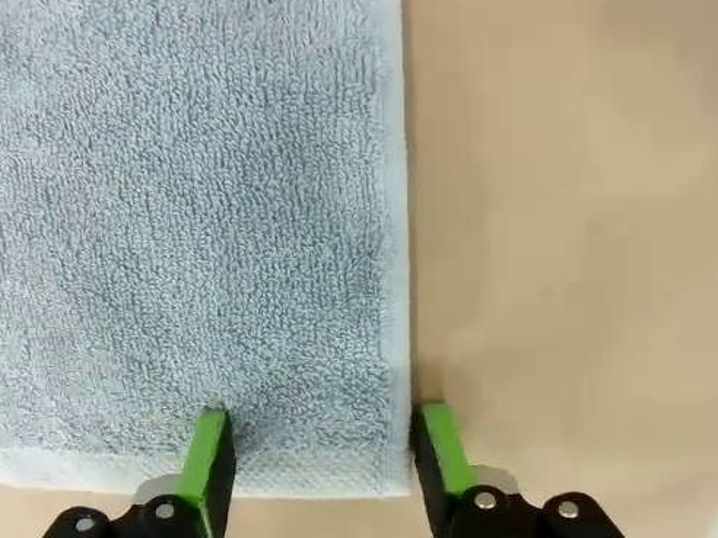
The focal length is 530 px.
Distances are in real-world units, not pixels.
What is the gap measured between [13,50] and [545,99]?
0.135 meters

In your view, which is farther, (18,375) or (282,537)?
(282,537)

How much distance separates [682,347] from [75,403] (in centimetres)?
19.2

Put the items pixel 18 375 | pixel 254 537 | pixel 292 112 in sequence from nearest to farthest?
pixel 292 112
pixel 18 375
pixel 254 537

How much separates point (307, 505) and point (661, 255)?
0.439 feet

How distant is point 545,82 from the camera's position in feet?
0.387

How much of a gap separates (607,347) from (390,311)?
6.7 cm

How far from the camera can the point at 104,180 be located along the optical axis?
122mm

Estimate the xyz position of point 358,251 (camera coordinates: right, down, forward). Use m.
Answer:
(0.000, -0.004, 0.131)

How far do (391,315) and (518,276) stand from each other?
0.115ft

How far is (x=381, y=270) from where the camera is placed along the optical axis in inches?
5.24

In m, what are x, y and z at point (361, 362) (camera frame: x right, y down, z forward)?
(0.001, 0.025, 0.142)

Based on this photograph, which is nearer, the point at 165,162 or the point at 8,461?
the point at 165,162

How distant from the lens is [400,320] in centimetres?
13.8

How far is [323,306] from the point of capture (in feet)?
0.446

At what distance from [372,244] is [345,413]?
0.051 m

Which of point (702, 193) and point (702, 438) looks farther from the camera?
point (702, 438)

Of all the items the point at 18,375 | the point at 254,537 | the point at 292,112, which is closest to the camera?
the point at 292,112

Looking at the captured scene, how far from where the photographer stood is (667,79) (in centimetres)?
11.7

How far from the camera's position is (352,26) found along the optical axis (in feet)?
0.368

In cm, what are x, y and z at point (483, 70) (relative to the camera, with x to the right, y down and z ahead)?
(3.0, -4.7, 11.7)

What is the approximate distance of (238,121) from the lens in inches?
4.68

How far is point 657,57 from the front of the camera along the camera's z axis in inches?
4.55
